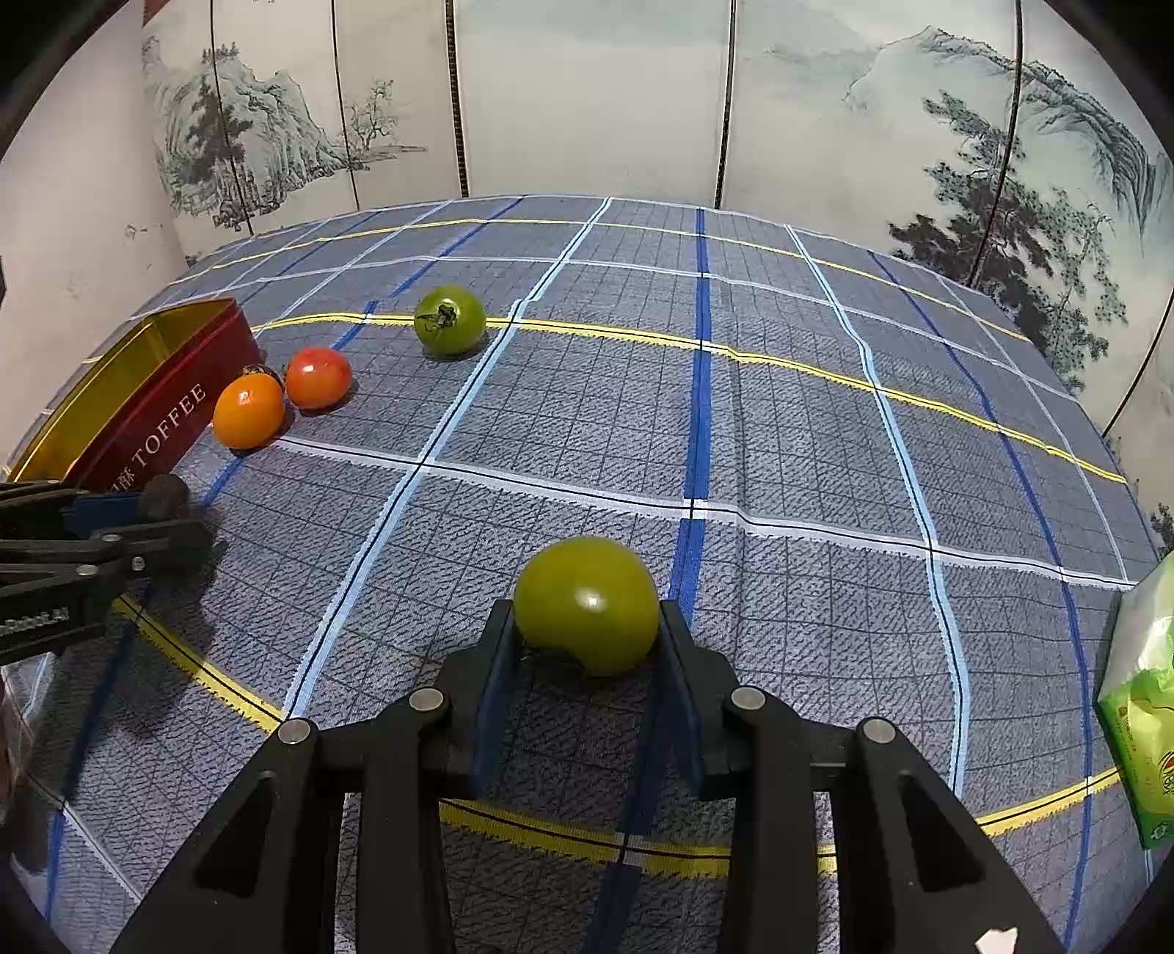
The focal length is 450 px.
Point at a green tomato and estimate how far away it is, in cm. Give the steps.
Pixel: (585, 594)
Opposite edges: (522, 570), (656, 633)
Apparent span = sqrt((656 - 522)^2 + (633 - 570)^2) = 148 px
True span: about 3.6 cm
Distance from the camera = focal length * true span / apparent span = 450 * 3.6 / 148 = 10.9 cm
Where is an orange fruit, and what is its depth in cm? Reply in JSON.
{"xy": [250, 409], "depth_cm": 16.3}
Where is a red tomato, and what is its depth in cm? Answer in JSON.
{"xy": [320, 379], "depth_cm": 18.0}
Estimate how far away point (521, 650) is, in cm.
11.1
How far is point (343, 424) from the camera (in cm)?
18.8
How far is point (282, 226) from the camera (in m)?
1.01
